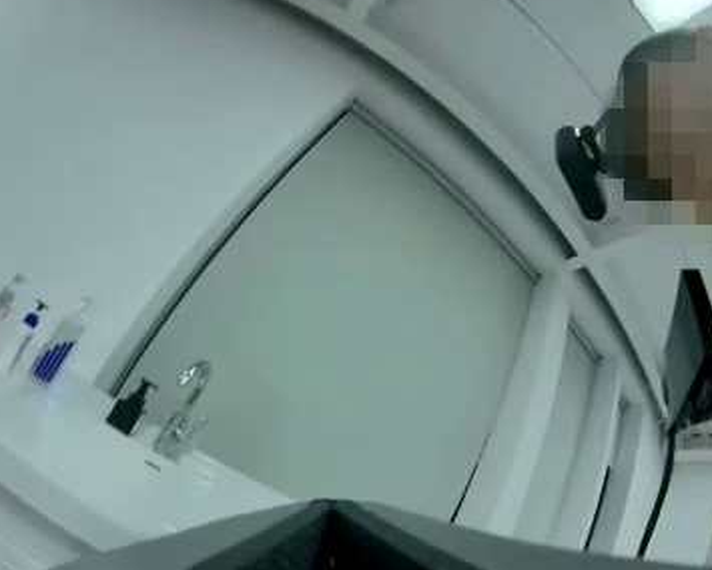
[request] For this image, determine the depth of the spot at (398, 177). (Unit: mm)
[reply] 1618 mm.
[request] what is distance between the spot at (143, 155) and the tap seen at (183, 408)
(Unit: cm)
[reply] 84.8 cm.
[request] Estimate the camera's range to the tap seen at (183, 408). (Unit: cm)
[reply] 64.0 cm.
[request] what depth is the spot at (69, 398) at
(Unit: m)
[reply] 0.497 m.
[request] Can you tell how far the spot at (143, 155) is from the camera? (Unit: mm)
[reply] 890 mm.
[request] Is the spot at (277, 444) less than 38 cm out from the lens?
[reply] No.
